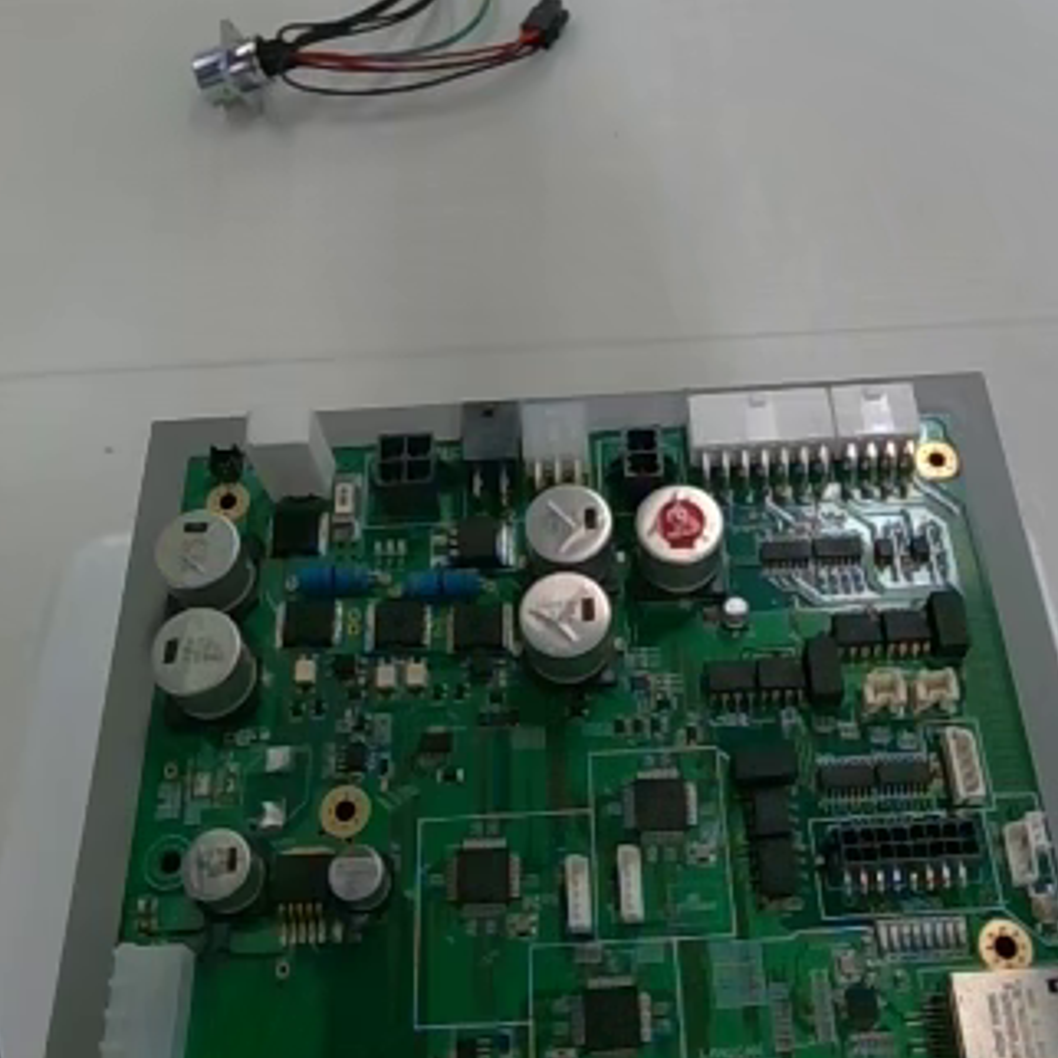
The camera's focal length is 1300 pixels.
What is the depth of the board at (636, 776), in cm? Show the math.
Actual size ≈ 17.4 cm
Edge pixels: (139, 799), (1032, 759)
Size in the image = √((1032 − 139)² + (799 − 759)²) = 894 px
Depth = focal length × actual size ÷ size in the image = 1300 × 17.4 ÷ 894 = 25.3 cm
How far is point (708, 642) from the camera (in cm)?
26.5
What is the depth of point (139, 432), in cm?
47.3
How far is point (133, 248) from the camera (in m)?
0.53
